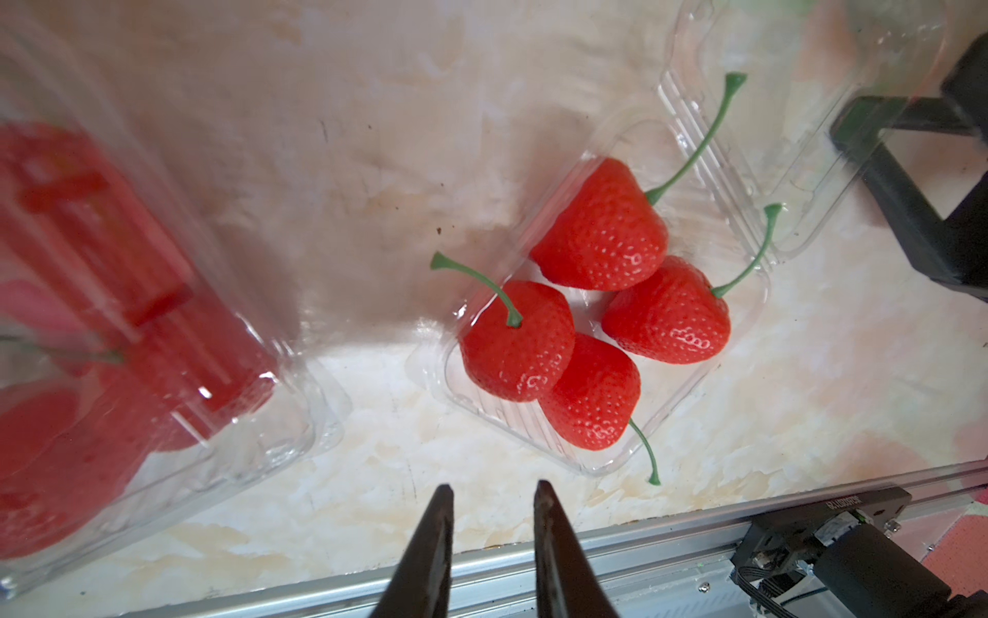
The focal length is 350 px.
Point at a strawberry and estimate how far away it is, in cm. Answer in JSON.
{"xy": [516, 350], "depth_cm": 11.5}
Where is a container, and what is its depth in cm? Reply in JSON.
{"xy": [821, 52], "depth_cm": 13.1}
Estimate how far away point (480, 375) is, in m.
0.121
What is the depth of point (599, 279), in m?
0.114
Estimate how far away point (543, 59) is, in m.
0.106
